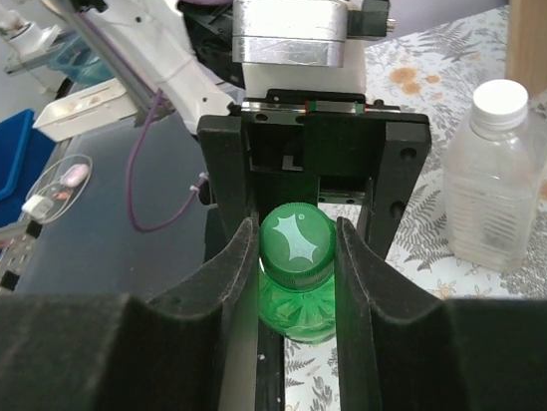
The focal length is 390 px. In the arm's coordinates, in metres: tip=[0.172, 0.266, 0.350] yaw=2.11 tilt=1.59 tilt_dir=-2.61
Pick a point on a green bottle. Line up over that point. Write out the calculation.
Green bottle: pixel (297, 301)
Where the gripper would land: (406, 407)
Error right in the picture ≈ -0.013 m
Error up in the picture ≈ -0.013 m, after correcting for the viewing angle (in raw pixels, the point is above the landing spot)
Picture right, in the arm's axes = (cos(yaw), sin(yaw)) = (cos(2.11), sin(2.11)) = (-0.513, 0.858)
Picture up, in the arm's axes = (-sin(yaw), cos(yaw)) = (-0.858, -0.513)
Move = error right * picture right + error up * picture up = -0.013 * (-0.513, 0.858) + (-0.013) * (-0.858, -0.513) = (0.018, -0.004) m
Target = tip + move = (0.172, 0.266) + (0.018, -0.004) = (0.190, 0.262) m
Length of the move = sqrt(0.018^2 + (-0.004)^2) = 0.018 m
Lined up to begin with (within 0.02 m)? 0.018 < 0.02, so yes
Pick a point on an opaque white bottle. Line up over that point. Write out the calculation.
Opaque white bottle: pixel (496, 156)
Where the gripper would land: (406, 407)
Error right in the picture ≈ 0.117 m
Error up in the picture ≈ 0.135 m
Picture right, in the arm's axes = (cos(yaw), sin(yaw)) = (cos(2.11), sin(2.11)) = (-0.513, 0.858)
Picture up, in the arm's axes = (-sin(yaw), cos(yaw)) = (-0.858, -0.513)
Move = error right * picture right + error up * picture up = 0.117 * (-0.513, 0.858) + 0.135 * (-0.858, -0.513) = (-0.176, 0.031) m
Target = tip + move = (0.172, 0.266) + (-0.176, 0.031) = (-0.004, 0.297) m
Length of the move = sqrt((-0.176)^2 + 0.031^2) = 0.179 m
Lined up to begin with (within 0.02 m)? 0.179 >= 0.02, so no
